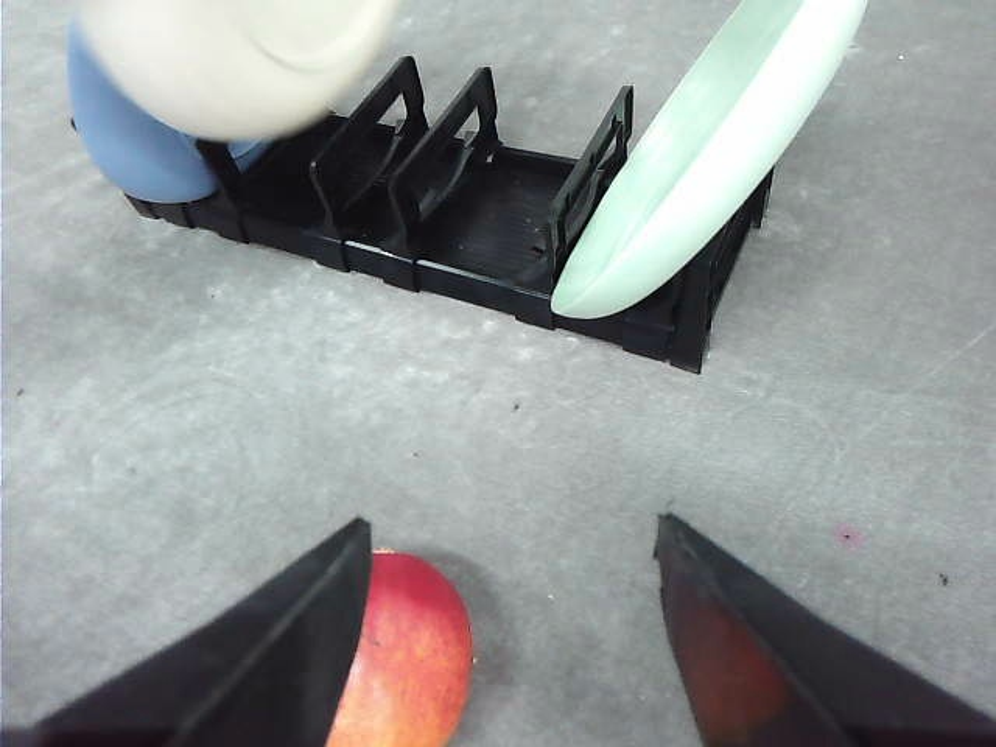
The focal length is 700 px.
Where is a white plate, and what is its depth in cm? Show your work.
Position in the image: (220, 69)
Endpoints: (106, 70), (361, 70)
Size in the image = 361 - 106 = 255 px
True size ≈ 10.2 cm
Depth = focal length * true size / size in the image = 700 * 10.2 / 255 = 28.0 cm
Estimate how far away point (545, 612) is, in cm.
29.5
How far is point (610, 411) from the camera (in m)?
0.35
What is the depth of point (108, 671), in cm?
30.9
